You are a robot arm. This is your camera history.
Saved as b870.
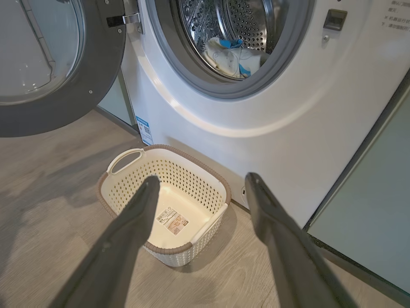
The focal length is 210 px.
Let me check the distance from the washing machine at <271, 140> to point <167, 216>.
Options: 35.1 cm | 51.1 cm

35.1 cm

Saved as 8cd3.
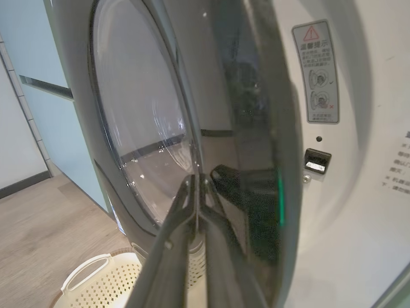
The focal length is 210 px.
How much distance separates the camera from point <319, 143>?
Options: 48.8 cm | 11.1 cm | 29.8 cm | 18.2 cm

18.2 cm

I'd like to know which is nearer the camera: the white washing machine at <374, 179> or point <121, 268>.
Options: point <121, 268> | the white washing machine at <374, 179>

the white washing machine at <374, 179>

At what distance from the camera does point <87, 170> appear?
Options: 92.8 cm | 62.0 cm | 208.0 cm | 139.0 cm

62.0 cm

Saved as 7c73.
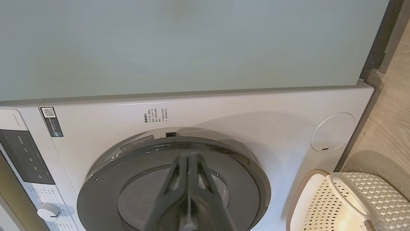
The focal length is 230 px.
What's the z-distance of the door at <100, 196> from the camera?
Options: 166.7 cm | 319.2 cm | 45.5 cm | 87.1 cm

45.5 cm

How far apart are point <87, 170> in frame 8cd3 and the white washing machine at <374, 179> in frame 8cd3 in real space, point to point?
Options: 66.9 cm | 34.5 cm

66.9 cm

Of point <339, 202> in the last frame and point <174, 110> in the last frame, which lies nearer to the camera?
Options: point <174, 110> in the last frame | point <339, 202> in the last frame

point <174, 110> in the last frame

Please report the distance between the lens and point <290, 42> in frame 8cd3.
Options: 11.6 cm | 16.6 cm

16.6 cm

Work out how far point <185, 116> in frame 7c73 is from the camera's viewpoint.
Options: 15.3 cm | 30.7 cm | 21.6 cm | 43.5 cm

43.5 cm

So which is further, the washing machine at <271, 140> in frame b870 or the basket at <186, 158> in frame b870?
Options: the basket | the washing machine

the basket

